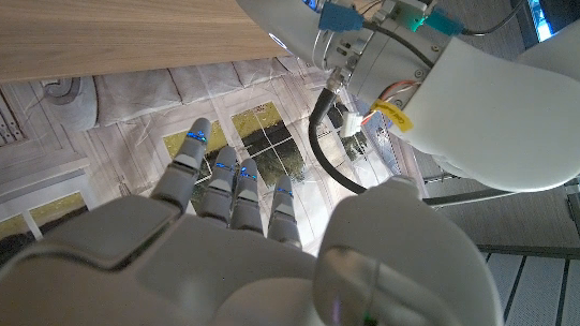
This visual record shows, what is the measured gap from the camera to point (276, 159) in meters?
0.70

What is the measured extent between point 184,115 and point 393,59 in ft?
1.85

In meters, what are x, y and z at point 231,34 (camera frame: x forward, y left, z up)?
(0.593, 0.145, 0.288)

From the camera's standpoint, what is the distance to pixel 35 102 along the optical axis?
0.47 meters

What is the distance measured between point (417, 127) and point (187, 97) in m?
0.59

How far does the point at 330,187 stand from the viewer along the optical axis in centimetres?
76.4

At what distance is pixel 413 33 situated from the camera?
0.18 meters

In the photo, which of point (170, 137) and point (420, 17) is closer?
point (420, 17)

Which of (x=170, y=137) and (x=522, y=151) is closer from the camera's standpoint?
(x=522, y=151)

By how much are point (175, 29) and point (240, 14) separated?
143 millimetres

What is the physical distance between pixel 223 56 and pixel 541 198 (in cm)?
211.4

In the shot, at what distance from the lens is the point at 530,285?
152.1 cm

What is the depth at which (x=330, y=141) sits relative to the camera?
824mm

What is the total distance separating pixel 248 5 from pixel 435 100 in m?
0.16

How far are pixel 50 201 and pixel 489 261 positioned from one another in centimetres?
249.9

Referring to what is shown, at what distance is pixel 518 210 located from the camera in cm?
171.5

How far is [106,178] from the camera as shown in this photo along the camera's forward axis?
1.682ft

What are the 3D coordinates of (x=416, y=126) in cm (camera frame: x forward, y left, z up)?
(18.1, -9.3, 2.5)

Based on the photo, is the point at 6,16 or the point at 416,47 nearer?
the point at 416,47

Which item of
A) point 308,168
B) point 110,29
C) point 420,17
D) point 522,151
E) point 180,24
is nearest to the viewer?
point 522,151

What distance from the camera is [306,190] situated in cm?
71.3

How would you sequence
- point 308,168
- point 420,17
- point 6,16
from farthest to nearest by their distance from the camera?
1. point 308,168
2. point 6,16
3. point 420,17

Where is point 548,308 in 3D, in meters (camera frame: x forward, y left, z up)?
(1.344, -1.426, -0.746)
